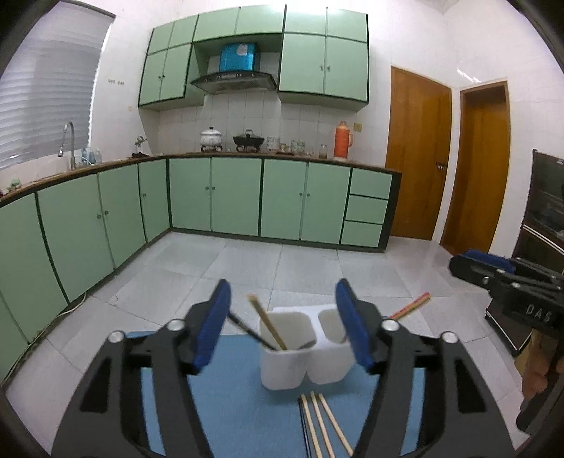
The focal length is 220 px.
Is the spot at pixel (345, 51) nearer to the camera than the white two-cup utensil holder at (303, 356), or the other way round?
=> The white two-cup utensil holder at (303, 356)
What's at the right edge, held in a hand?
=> A black gripper-like device.
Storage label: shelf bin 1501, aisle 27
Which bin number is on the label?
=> Bin 1501
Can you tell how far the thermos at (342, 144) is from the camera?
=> Roughly 1.64 m
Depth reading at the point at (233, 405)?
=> Roughly 0.23 m
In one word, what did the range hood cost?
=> Unknown
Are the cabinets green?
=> Yes, they're green.
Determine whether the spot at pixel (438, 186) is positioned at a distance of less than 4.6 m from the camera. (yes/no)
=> Yes
